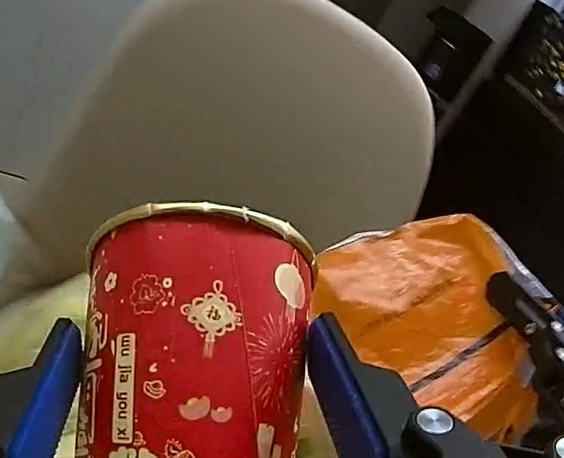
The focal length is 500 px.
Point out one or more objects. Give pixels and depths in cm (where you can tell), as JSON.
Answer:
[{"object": "red paper cup", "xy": [194, 405], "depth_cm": 9.2}, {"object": "yellow-green cushion", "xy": [36, 340]}]

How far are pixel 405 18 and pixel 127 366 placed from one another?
288.0cm

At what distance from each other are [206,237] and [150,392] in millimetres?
35

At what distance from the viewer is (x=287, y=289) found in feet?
0.374

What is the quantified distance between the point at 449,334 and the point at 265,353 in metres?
0.142

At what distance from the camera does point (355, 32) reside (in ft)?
1.742

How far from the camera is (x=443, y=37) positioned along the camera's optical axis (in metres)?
1.831

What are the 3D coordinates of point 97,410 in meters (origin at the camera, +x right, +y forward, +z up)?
(-0.038, 0.095, -0.039)

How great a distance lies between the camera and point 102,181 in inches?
20.30

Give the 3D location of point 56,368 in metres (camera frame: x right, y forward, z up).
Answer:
(-0.045, 0.091, -0.030)

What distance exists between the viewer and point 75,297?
263mm

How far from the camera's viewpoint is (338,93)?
1.743ft

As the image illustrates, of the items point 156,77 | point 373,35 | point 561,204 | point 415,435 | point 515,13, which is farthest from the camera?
point 515,13

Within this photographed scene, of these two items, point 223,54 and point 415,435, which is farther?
point 223,54

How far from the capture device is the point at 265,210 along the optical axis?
55.5cm

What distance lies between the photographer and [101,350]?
0.100m

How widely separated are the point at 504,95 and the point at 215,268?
6.222 ft

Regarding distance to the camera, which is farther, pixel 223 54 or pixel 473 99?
pixel 473 99
